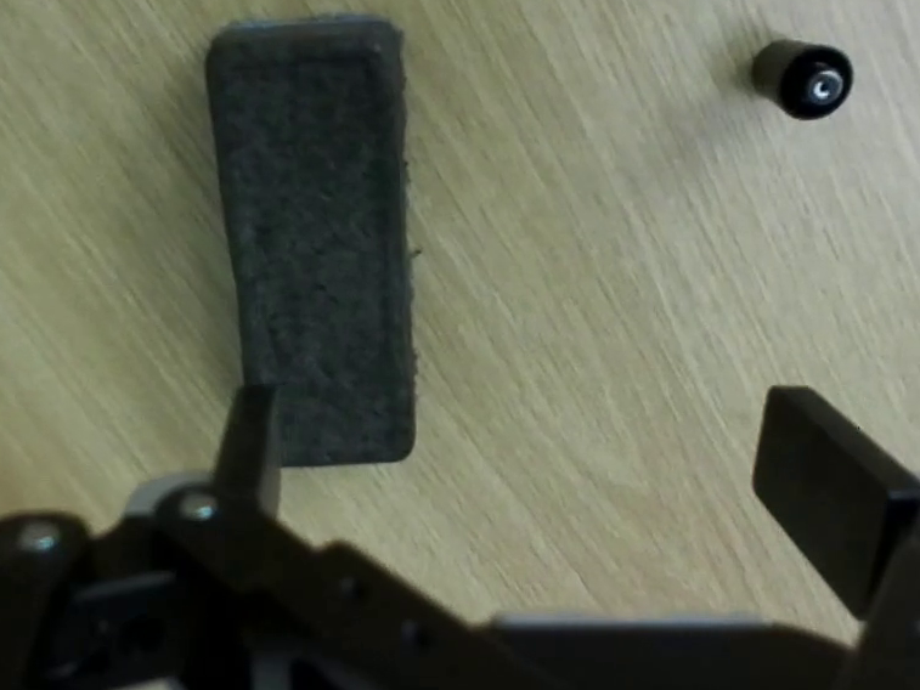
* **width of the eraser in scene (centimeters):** 4.8
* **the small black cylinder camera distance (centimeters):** 21.8
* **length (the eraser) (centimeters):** 12.8
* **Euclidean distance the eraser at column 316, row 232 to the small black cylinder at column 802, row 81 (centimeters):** 12.6
